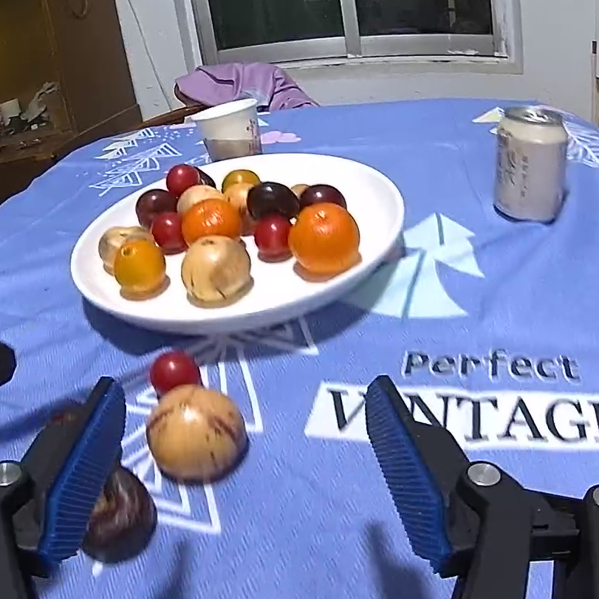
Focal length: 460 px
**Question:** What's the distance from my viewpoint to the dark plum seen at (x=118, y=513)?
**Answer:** The dark plum seen at (x=118, y=513) sits about 6.2 in away.

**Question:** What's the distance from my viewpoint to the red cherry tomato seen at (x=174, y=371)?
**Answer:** The red cherry tomato seen at (x=174, y=371) sits about 9.0 in away.

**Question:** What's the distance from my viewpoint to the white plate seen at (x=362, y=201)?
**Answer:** The white plate seen at (x=362, y=201) sits about 14.3 in away.

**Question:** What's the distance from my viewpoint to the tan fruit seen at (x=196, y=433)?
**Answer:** The tan fruit seen at (x=196, y=433) sits about 7.1 in away.

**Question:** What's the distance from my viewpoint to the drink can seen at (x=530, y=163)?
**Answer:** The drink can seen at (x=530, y=163) sits about 12.0 in away.

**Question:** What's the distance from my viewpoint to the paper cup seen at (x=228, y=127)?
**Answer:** The paper cup seen at (x=228, y=127) sits about 17.9 in away.

